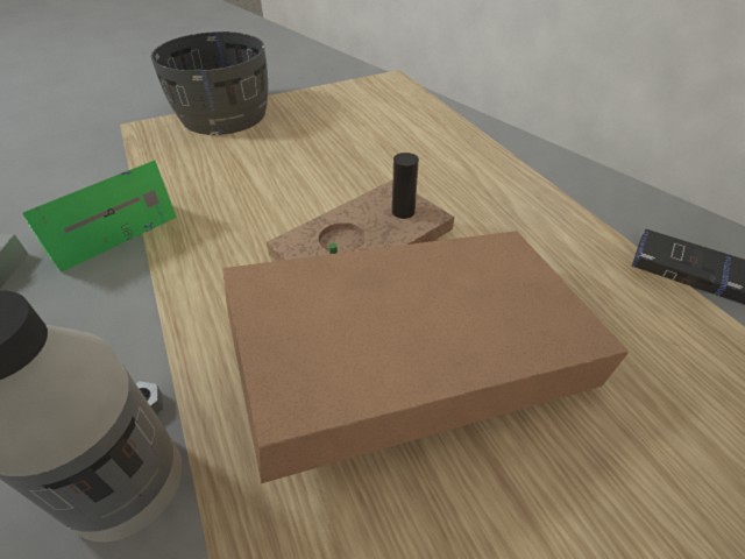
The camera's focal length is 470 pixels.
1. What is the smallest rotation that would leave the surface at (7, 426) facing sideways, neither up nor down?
31 deg
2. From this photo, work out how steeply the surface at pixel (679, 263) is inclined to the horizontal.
2 deg
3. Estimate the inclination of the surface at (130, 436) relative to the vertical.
0 deg
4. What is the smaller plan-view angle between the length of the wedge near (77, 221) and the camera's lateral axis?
45 deg
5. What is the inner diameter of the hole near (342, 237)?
36 millimetres
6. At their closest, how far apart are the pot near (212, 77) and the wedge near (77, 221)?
116 millimetres
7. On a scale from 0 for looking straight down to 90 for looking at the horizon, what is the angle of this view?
45 deg
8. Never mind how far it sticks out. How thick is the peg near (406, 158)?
19 millimetres
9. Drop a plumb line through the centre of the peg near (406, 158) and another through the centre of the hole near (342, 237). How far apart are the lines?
58 millimetres
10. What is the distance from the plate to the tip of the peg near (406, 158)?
49 millimetres
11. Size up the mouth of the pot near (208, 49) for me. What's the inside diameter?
111 millimetres
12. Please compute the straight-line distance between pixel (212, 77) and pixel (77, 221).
197 millimetres
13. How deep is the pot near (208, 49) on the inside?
67 millimetres
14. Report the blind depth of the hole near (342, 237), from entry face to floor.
6 millimetres
